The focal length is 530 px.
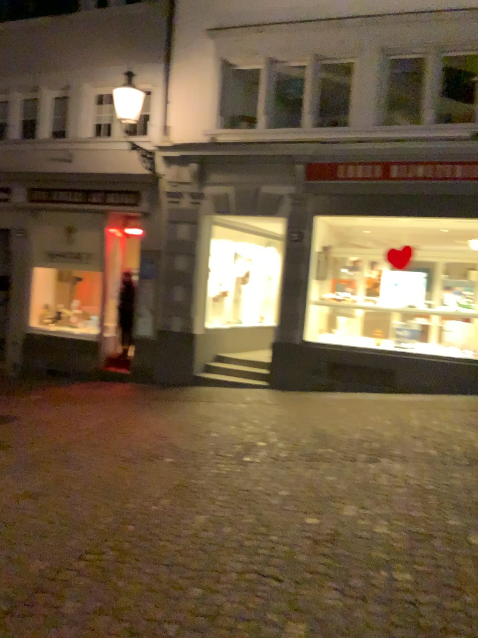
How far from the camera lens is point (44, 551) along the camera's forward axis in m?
3.05

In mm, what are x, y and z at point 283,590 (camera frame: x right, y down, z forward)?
(218, 1323, 2531)

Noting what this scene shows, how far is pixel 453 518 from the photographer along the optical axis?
3.37 meters

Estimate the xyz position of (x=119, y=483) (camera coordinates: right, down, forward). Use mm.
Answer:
(-920, 1330, 4133)

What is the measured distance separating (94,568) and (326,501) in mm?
1648

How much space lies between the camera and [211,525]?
10.9ft

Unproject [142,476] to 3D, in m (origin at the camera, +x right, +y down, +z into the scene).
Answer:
(-0.77, 1.31, 4.27)

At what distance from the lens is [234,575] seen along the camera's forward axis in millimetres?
2688

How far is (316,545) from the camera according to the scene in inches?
119

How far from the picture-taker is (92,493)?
3.95 metres

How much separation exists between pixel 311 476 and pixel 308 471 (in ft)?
0.37

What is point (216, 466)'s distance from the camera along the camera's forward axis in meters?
4.45

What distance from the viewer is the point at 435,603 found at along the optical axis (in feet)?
7.79

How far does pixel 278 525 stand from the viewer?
3.29 metres
